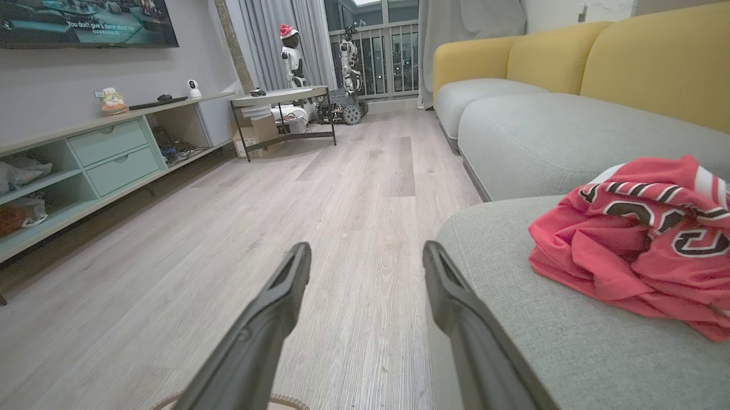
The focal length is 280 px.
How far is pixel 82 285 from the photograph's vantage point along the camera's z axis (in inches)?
41.40

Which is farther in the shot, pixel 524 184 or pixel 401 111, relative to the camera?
pixel 401 111

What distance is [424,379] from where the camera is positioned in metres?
0.59

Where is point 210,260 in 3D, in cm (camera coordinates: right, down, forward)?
(-59.3, 21.2, 109.0)

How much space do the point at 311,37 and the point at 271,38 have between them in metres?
0.47

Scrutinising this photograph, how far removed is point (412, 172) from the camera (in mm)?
1660

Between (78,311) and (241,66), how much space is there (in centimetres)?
240.7

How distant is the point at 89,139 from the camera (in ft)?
4.28

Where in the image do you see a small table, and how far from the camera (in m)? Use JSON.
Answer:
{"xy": [287, 95], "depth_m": 1.999}

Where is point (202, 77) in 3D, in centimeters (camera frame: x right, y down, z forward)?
(-143.0, -113.4, 247.8)

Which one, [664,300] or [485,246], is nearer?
[664,300]

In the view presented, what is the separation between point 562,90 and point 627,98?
495 mm

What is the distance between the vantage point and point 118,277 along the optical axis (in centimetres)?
106.6

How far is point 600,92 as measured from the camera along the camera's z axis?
4.306ft

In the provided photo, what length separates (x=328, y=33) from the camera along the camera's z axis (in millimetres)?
3478

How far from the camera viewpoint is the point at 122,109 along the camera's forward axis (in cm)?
168.0

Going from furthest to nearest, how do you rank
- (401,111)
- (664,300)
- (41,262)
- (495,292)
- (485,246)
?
(401,111)
(41,262)
(485,246)
(495,292)
(664,300)

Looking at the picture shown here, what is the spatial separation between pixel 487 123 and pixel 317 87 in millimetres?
1523
